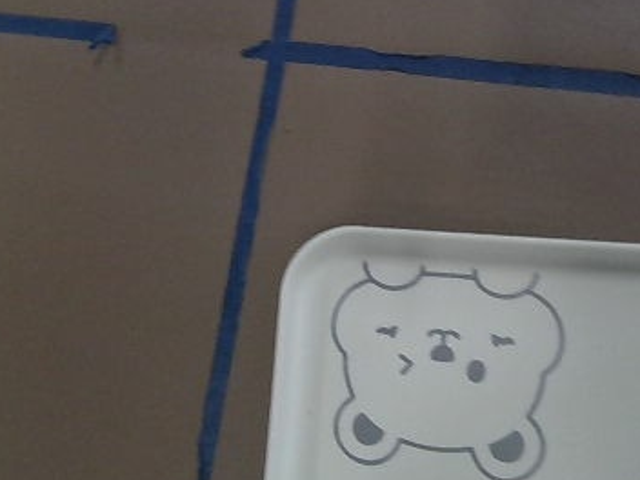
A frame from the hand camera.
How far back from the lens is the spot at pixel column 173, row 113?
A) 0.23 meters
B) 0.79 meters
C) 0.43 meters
C

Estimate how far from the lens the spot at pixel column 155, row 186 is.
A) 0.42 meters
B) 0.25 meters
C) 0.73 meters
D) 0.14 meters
A

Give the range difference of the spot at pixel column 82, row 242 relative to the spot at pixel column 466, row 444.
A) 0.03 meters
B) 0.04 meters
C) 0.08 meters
C

